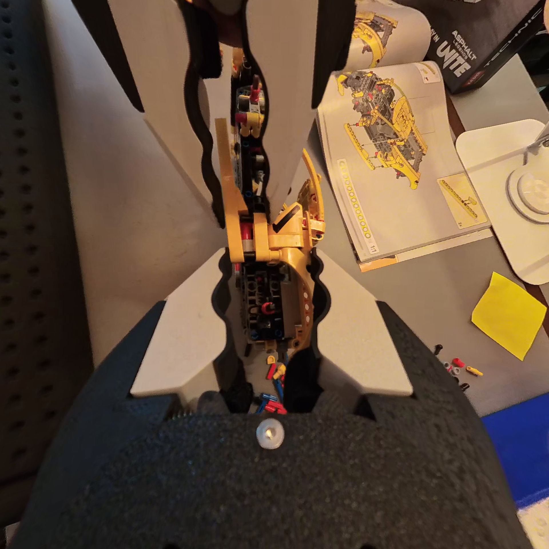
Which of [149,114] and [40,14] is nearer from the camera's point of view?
[149,114]

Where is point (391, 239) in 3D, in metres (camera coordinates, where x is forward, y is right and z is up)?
(0.283, 0.144, 0.043)

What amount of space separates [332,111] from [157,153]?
0.708ft

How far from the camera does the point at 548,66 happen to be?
48.24 inches

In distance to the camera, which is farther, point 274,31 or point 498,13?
point 498,13

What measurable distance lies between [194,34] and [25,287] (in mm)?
256

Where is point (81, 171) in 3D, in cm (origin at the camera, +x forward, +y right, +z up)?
(25.8, -21.6, 11.5)

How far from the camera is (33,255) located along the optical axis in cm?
21.7

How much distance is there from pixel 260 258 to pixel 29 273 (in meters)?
0.232

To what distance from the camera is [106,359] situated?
0.069 meters

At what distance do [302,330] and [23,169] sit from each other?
0.316 meters

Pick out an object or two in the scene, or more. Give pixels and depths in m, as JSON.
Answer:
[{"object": "black box", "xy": [481, 38], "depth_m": 0.287}, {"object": "open instruction booklet", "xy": [386, 166], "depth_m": 0.301}, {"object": "model", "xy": [267, 240], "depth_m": 0.140}, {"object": "yellow sticky note", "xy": [511, 314], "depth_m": 0.279}]

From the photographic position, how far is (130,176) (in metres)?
0.264

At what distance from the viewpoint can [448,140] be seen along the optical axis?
1.047ft

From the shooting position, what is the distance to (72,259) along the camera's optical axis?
23.3cm

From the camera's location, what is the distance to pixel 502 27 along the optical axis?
26.9cm

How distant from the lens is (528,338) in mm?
276

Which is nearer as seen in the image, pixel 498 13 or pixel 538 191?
pixel 498 13
